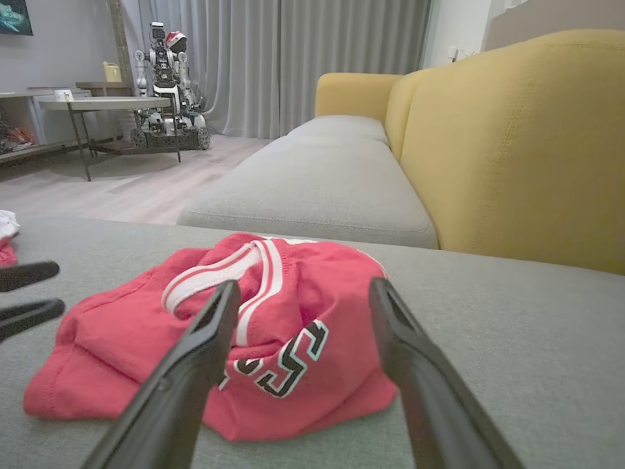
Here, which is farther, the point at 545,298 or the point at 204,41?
the point at 204,41

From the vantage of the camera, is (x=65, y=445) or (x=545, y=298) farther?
(x=545, y=298)

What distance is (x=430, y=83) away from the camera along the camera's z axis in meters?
1.151

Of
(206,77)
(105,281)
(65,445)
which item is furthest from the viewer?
(206,77)

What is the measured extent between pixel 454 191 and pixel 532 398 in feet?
1.582

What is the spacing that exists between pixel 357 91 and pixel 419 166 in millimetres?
1925

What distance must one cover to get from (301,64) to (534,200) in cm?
351.1

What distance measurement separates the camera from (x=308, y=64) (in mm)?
3532

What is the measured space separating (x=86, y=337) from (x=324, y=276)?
18.9 cm

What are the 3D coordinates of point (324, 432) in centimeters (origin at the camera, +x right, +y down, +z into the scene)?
(0.8, 12.6, 19.5)

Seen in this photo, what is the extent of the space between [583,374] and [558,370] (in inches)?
0.81

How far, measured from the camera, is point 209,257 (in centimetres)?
26.0

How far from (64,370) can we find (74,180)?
2263 mm

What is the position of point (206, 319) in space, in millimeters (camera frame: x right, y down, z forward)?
(-31, 25, 91)

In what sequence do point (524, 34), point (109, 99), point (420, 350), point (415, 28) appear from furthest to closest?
point (415, 28) > point (109, 99) > point (524, 34) > point (420, 350)

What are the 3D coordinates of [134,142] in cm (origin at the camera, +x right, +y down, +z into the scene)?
(-156.9, -81.1, 282.6)

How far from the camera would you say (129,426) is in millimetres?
57

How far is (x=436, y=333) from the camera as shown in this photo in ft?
0.926

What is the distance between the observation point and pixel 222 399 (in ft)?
0.656

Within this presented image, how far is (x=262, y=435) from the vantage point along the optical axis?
18.2 cm

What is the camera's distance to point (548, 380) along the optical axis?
24.3cm

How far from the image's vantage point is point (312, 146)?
1.196 m

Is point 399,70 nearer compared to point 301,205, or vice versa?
point 301,205
